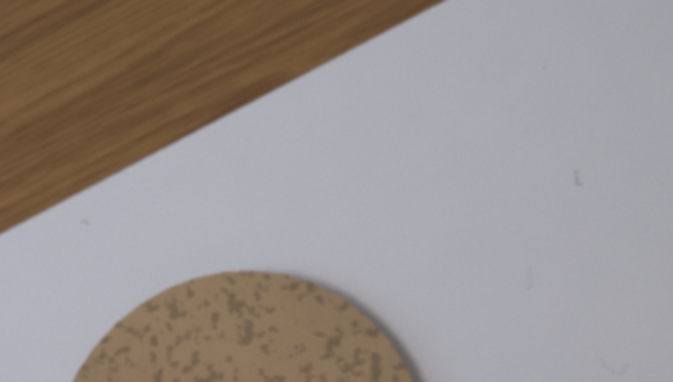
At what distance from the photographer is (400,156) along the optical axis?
0.822 ft

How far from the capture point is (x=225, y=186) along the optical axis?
255 mm

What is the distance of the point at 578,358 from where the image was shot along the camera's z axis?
0.715 feet

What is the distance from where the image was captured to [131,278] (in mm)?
245

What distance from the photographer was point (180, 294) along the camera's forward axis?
0.24 m
